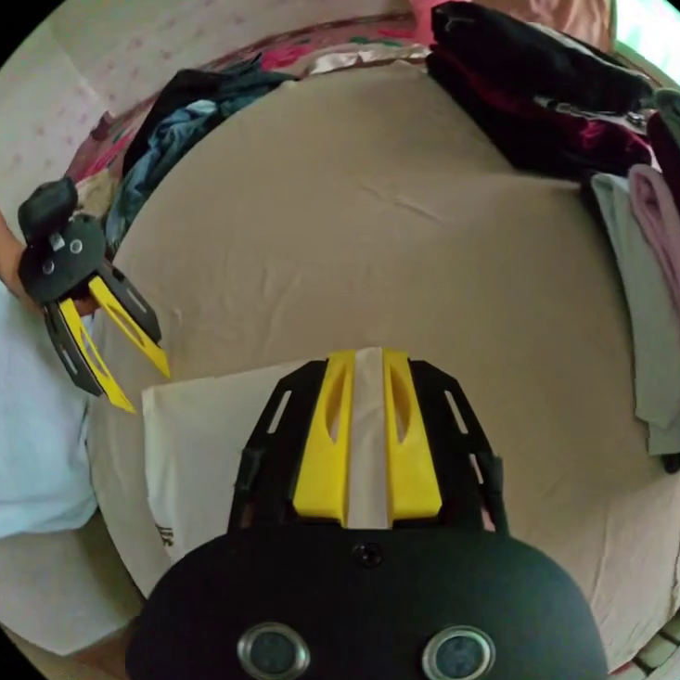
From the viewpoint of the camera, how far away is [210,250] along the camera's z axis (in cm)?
35.4

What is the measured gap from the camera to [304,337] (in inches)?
11.49

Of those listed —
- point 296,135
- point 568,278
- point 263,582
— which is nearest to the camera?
point 263,582

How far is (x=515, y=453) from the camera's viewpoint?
21.7 cm

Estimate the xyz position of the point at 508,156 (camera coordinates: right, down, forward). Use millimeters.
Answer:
(260, -303, 301)

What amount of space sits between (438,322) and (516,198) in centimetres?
23.6

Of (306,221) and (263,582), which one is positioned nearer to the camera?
(263,582)

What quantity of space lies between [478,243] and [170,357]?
0.43 metres

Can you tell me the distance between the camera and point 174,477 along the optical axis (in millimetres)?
291

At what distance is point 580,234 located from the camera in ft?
0.84

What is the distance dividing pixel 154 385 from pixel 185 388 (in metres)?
0.07

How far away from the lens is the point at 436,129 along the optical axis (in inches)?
13.58

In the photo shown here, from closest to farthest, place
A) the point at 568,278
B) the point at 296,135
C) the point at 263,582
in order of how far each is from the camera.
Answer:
the point at 263,582 → the point at 568,278 → the point at 296,135

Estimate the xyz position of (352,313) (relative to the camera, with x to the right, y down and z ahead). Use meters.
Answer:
(0.013, -0.030, 0.288)

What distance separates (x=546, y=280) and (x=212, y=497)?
501 millimetres

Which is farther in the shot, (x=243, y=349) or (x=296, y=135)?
(x=296, y=135)

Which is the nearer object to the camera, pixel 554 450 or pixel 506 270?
pixel 554 450

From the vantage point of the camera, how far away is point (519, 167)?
11.64 inches

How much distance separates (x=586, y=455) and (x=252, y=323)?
436 millimetres

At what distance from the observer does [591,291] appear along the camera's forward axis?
235mm

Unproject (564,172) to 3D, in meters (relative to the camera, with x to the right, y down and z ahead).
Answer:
(0.341, -0.275, 0.259)

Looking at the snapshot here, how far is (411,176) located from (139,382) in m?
0.50

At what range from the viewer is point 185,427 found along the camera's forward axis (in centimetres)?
30.1
